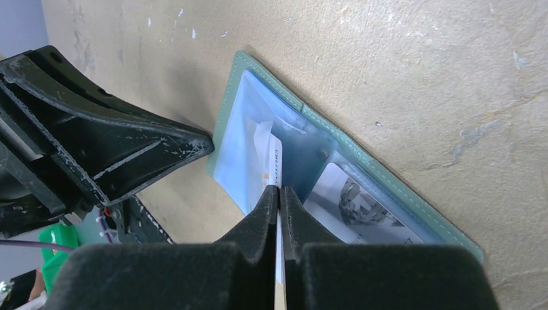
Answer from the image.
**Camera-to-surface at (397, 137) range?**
12.5 centimeters

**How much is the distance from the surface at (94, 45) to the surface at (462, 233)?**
42.9 centimeters

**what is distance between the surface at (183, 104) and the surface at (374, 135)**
17.0 centimeters

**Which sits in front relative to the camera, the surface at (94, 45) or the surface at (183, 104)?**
the surface at (183, 104)

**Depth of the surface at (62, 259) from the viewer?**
73.9 centimeters

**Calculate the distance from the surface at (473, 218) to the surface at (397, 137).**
4.3 centimeters

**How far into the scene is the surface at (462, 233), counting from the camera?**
11.4 centimeters

